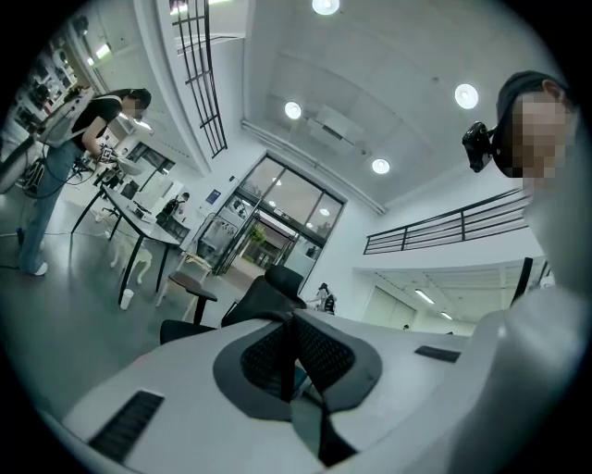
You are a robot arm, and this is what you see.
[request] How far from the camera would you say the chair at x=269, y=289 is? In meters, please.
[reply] Its depth is about 1.02 meters.
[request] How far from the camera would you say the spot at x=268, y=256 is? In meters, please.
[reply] Its depth is about 4.95 meters.
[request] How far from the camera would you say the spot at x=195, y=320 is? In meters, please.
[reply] Its depth is about 0.77 meters.
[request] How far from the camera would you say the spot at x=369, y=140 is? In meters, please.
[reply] Its depth is about 3.71 meters.
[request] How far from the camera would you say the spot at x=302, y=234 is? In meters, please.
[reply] Its depth is about 4.54 meters.
